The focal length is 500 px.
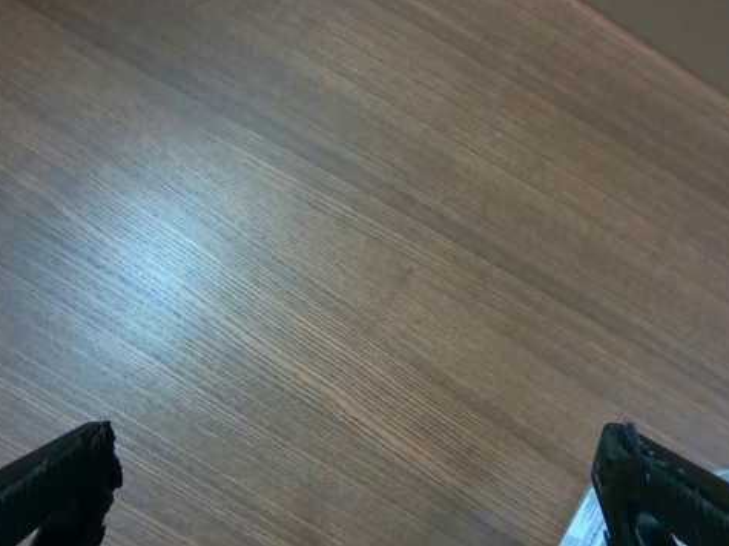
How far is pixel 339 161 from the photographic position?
33.5 cm

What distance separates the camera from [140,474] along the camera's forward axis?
262 mm

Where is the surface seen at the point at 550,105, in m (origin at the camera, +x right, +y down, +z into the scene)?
(0.140, -0.127, 0.376)

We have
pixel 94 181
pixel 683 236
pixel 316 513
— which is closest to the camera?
pixel 316 513

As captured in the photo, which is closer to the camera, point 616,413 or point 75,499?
point 75,499

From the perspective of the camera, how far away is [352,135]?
1.122ft

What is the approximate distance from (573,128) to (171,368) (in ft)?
1.07

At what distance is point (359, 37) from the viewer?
0.37 meters

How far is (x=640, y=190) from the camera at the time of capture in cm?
36.7

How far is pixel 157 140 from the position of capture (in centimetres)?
31.8

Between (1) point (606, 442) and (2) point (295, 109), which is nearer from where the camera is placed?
(1) point (606, 442)

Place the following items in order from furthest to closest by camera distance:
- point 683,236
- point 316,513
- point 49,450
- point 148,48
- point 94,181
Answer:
1. point 683,236
2. point 148,48
3. point 94,181
4. point 316,513
5. point 49,450

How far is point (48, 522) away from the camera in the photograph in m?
0.08

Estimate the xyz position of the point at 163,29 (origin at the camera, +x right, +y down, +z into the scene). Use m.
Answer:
(-0.140, -0.169, 0.343)

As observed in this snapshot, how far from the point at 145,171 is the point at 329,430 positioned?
0.643 feet

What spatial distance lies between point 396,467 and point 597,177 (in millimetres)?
249

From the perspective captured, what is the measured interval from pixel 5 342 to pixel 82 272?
0.177 feet

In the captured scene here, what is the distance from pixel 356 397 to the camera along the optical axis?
0.29 meters

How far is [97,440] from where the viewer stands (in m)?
0.09

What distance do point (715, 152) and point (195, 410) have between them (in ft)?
1.38

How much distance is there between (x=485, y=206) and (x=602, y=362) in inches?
5.02

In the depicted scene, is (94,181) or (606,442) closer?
(606,442)

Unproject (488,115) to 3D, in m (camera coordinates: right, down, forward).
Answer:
(0.091, -0.115, 0.365)
